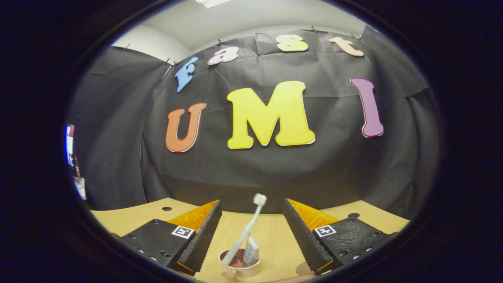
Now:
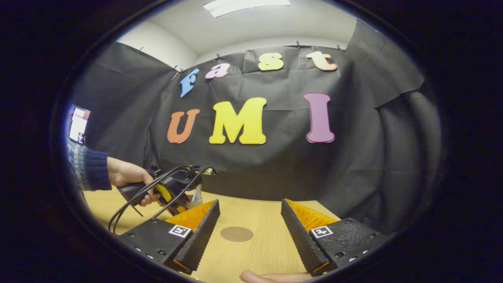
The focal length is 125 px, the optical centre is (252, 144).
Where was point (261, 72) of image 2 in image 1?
[283, 53]
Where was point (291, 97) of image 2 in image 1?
[332, 82]
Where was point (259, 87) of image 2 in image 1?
[287, 69]
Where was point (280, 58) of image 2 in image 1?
[301, 40]
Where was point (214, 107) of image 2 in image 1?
[229, 97]
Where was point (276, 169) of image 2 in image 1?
[330, 175]
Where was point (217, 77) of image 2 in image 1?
[224, 61]
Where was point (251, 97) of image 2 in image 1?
[281, 81]
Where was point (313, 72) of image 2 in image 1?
[343, 57]
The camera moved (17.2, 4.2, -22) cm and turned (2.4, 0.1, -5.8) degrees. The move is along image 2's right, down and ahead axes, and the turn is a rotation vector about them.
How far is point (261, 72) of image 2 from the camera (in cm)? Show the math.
Same point in image 1: (283, 53)
Lens distortion: too large to triangulate
Depth by eye ≈ 76.7 cm
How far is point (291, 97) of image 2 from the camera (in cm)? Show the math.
Same point in image 1: (332, 82)
Lens distortion: too large to triangulate
Depth by eye ≈ 65.5 cm
